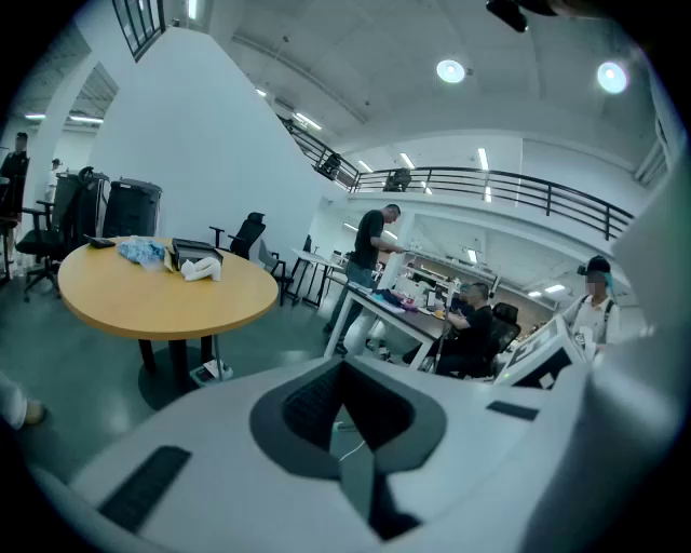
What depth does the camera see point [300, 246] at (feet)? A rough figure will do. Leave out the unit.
9
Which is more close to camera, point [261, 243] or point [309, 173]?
point [261, 243]
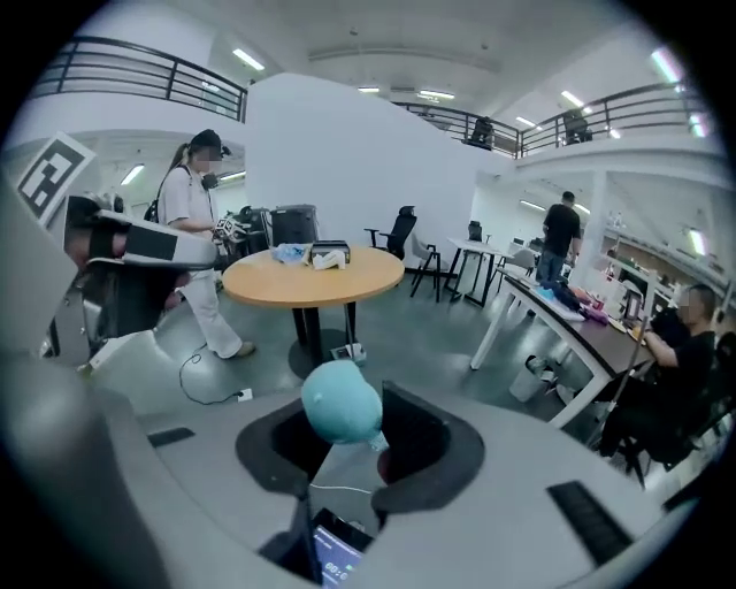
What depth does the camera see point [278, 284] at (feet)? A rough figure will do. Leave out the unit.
2
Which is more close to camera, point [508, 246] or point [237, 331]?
point [237, 331]
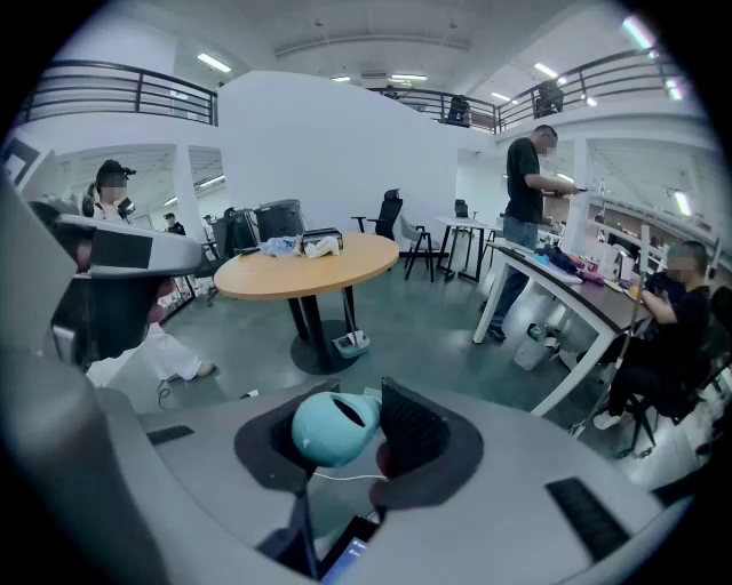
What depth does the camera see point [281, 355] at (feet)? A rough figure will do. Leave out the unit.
4
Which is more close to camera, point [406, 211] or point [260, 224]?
point [260, 224]
